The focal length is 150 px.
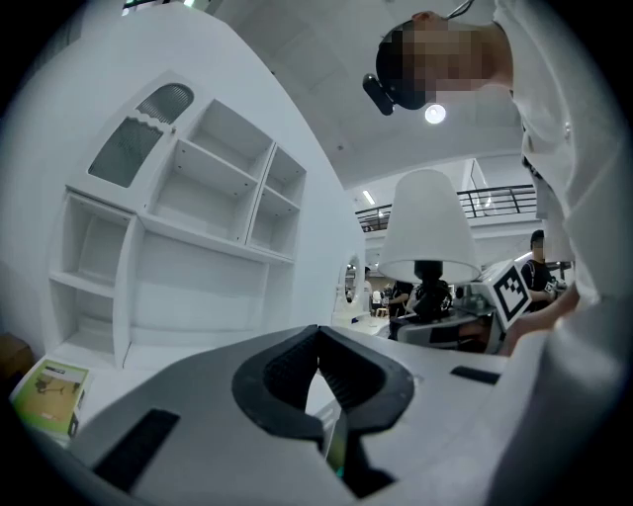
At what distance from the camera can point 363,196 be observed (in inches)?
226.38

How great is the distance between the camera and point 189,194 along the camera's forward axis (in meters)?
0.592

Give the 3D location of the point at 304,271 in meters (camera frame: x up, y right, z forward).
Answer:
(-0.162, -0.107, 1.199)

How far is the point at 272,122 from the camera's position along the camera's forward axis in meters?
1.023

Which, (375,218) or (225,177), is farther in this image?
(375,218)

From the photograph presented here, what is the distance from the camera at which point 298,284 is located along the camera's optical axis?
113.7cm

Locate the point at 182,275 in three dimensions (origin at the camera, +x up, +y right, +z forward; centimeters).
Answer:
(-11.4, -63.9, 56.3)

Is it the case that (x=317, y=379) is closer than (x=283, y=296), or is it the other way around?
(x=317, y=379)

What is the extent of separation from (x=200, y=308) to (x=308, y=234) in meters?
0.946

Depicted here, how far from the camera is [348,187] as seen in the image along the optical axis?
564.9cm

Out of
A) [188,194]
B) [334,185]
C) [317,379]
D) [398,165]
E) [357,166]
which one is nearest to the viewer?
[317,379]

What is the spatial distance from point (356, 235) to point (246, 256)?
69.73 inches

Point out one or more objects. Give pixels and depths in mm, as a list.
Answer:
- lamp (427, 232): 168 mm

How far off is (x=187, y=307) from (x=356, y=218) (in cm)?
227.7

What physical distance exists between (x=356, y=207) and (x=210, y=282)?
619.4 centimetres

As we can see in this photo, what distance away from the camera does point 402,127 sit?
3.483 meters

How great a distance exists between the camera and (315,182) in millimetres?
1450

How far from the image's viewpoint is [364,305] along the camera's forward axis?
213.4 cm
